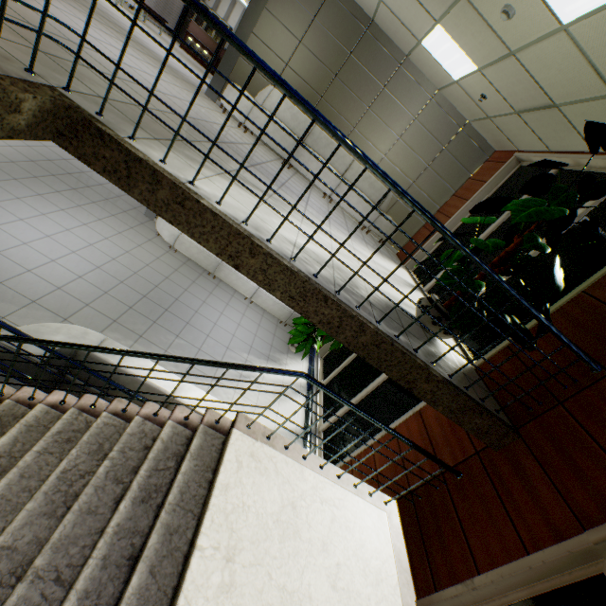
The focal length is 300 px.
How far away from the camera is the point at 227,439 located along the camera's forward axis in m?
3.05

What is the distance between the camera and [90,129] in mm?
2080

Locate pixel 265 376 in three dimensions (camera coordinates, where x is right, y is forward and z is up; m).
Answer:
(-0.84, 6.82, -1.65)

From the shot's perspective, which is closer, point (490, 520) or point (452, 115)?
point (490, 520)

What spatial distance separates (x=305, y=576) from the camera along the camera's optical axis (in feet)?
8.38

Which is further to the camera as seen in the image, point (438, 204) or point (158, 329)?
point (438, 204)

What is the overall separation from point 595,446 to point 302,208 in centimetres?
418

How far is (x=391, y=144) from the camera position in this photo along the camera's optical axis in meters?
7.35

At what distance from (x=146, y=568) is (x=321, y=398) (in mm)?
5689

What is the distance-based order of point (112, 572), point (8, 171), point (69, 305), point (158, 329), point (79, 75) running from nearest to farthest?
point (112, 572) < point (79, 75) < point (69, 305) < point (158, 329) < point (8, 171)

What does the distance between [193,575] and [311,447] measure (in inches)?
168

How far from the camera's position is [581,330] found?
327 centimetres

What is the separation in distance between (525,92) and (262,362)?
680 centimetres

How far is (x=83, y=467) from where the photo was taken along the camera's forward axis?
2.72m

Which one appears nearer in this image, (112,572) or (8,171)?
(112,572)

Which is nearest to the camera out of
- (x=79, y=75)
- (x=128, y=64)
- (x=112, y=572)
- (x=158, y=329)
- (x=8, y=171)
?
(x=112, y=572)

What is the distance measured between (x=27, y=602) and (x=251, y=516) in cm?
147

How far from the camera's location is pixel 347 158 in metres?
7.40

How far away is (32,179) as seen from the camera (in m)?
6.62

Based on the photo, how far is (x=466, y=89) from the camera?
586cm

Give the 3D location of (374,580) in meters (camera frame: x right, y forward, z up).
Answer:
(0.69, 2.92, -2.68)

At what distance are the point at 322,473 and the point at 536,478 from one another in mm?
2083

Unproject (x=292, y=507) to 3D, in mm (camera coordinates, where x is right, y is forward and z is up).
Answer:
(-105, 2924, -1978)
